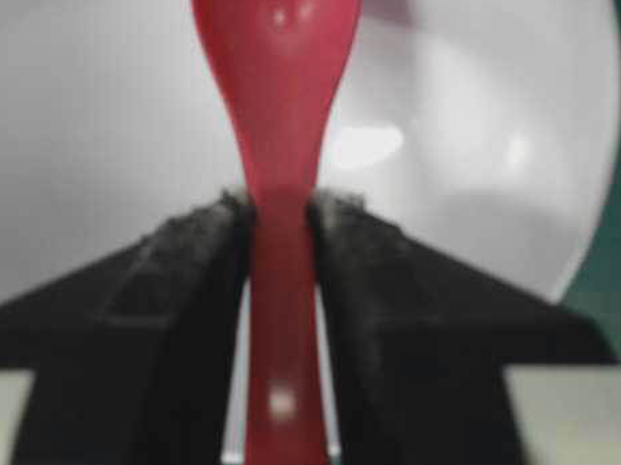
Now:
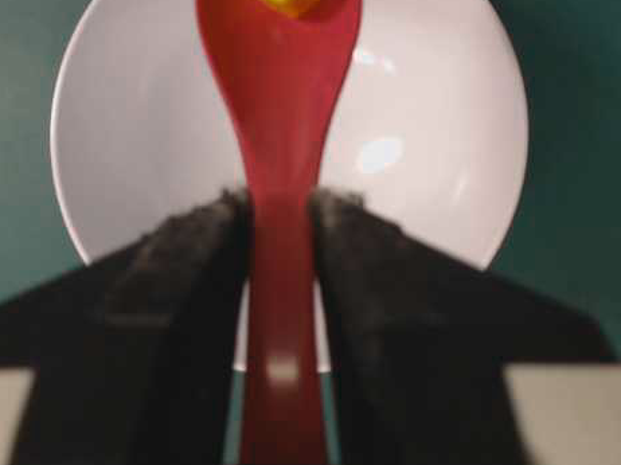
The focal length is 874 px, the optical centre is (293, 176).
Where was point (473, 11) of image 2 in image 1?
out of view
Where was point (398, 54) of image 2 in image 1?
out of view
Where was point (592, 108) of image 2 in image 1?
out of view
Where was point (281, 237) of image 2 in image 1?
moved
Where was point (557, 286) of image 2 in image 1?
out of view
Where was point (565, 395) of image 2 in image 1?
on the gripper
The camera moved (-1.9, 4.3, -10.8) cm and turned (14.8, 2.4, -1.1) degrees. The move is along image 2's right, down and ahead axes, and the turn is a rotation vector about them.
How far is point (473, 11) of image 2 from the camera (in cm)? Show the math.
In image 1: out of view, so can't triangulate
Depth by eye: about 28.0 cm
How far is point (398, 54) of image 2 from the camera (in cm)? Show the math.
In image 1: out of view, so can't triangulate
Depth by eye: about 32.1 cm
